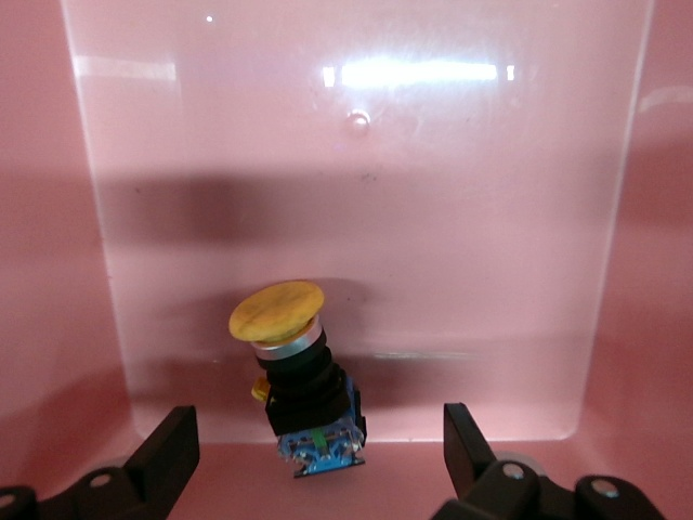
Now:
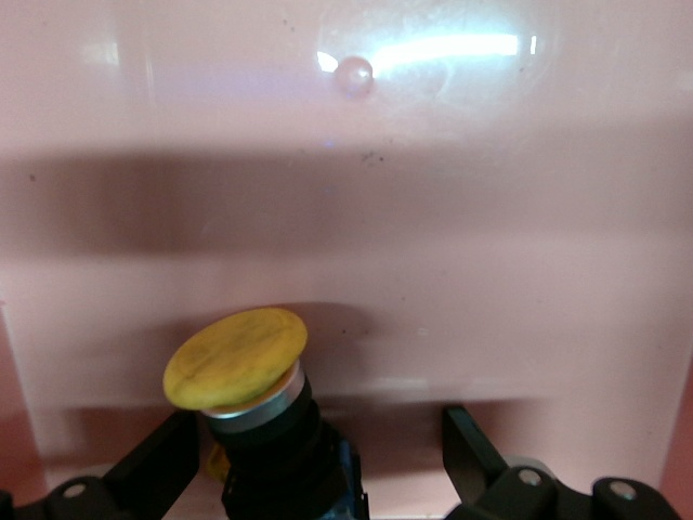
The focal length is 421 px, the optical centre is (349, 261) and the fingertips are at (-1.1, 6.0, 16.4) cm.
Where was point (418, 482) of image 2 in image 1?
[403, 414]
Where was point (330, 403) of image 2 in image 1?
[339, 351]
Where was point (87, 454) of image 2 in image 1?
[161, 391]
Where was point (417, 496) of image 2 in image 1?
[402, 425]
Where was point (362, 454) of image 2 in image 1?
[362, 390]
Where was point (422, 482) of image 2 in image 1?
[407, 414]
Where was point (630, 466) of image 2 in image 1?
[557, 397]
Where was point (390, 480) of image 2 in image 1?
[383, 411]
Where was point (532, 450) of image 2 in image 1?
[485, 389]
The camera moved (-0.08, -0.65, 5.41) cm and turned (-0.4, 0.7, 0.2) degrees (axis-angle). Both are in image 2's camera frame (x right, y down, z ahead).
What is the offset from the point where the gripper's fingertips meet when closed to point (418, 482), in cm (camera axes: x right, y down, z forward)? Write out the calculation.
In image 1: (403, 414)
Lens distortion: small
With the camera's turn undone = (403, 414) rotated by (0.4, -0.7, -0.2) degrees = (398, 410)
Shift in y = 410 - 482 = -72 px
Pixels from centre = 410 - 261 = 149 px
Depth = (focal length × move down - pixels from centre × move ahead) / shift = (421 × (-0.65) - 149 × 5.41) / (-72) = (-273.65 - 806.09) / (-72) = -1079.74 / (-72) = 15.0 cm
Right of the camera = (x - centre x) × depth / focal length = (418 - 349) × 15.0 / 421 = 2.5 cm
Down from the camera = (y - centre y) × depth / focal length = (482 - 261) × 15.0 / 421 = 7.9 cm
From the fingertips = (right, down, depth) - fingertips = (2.5, 7.9, 15.0) - (-1.1, 6.0, 16.4) = (3.6, 1.9, -1.4) cm
Between the fingers? no
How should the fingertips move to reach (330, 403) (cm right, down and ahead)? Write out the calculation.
In image 1: (339, 351)
Lens distortion: small
With the camera's turn undone = (339, 351) rotated by (0.4, -0.7, -0.2) degrees = (334, 348)
Shift in y = 348 - 403 = -55 px
Pixels from centre = 348 - 261 = 87 px
Depth = (focal length × move down - pixels from centre × move ahead) / shift = (421 × (-0.65) - 87 × 5.41) / (-55) = (-273.65 - 470.67) / (-55) = -744.32 / (-55) = 13.5 cm
Right of the camera = (x - centre x) × depth / focal length = (330 - 349) × 13.5 / 421 = -0.6 cm
Down from the camera = (y - centre y) × depth / focal length = (403 - 261) × 13.5 / 421 = 4.6 cm
From the fingertips = (right, down, depth) - fingertips = (-0.6, 4.6, 13.5) - (-1.1, 6.0, 16.4) = (0.5, -1.4, -2.9) cm
Between the fingers? maybe
